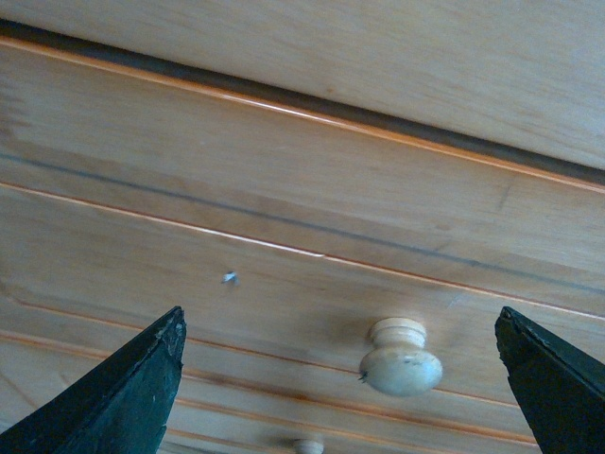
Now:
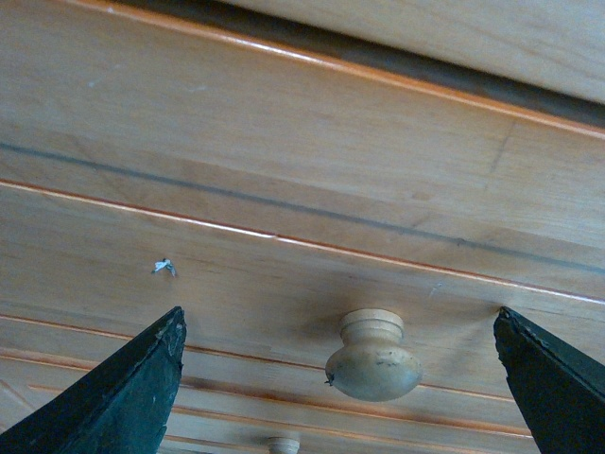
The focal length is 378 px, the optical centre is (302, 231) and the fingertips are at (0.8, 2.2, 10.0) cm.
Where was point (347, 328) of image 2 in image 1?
[377, 333]
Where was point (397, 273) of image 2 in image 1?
[422, 288]
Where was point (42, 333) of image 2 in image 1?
[111, 332]
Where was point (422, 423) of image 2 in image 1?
[438, 427]
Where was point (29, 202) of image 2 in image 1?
[131, 224]
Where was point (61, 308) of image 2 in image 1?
[134, 311]
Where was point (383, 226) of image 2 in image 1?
[412, 249]
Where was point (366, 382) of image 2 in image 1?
[395, 378]
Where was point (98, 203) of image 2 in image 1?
[186, 227]
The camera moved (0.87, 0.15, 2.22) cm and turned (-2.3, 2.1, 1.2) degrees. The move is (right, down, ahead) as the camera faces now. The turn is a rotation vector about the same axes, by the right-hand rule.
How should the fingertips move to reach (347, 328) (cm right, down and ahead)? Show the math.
Match in image 1: (377, 333)
Lens distortion: small
Corrected for the turn = (377, 333) rotated by (2.3, -2.1, -1.2) degrees = (364, 315)
Parallax in x = 364 - 347 = 17 px
Pixels from centre = 364 - 302 = 62 px
Depth = (focal length * move right - pixels from centre * move ahead) / parallax = (378 * 0.87 - 62 * 2.22) / 17 = (328.86 - 137.64) / 17 = 191.22 / 17 = 11.2 cm
Right of the camera = (x - centre x) * depth / focal length = (347 - 302) * 11.2 / 378 = 1.3 cm
Down from the camera = (y - centre y) * depth / focal length = (328 - 231) * 11.2 / 378 = 2.9 cm
Offset = (right, down, depth) - fingertips = (1.3, 2.9, 11.2) - (0.8, 2.2, 10.0) = (0.5, 0.7, 1.2) cm
Is that point where the fingertips would close? maybe
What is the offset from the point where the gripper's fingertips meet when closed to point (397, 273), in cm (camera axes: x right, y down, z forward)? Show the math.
Match in image 1: (422, 288)
Lens distortion: small
Corrected for the turn = (422, 288) rotated by (2.3, -2.1, -1.2) degrees = (407, 270)
Parallax in x = 407 - 397 = 10 px
Pixels from centre = 407 - 302 = 105 px
Depth = (focal length * move right - pixels from centre * move ahead) / parallax = (378 * 0.87 - 105 * 2.22) / 10 = (328.86 - 233.1) / 10 = 95.76 / 10 = 9.6 cm
Right of the camera = (x - centre x) * depth / focal length = (397 - 302) * 9.6 / 378 = 2.4 cm
Down from the camera = (y - centre y) * depth / focal length = (273 - 231) * 9.6 / 378 = 1.1 cm
Offset = (right, down, depth) - fingertips = (2.4, 1.1, 9.6) - (0.8, 2.2, 10.0) = (1.6, -1.1, -0.4) cm
Is that point where the fingertips would close? maybe
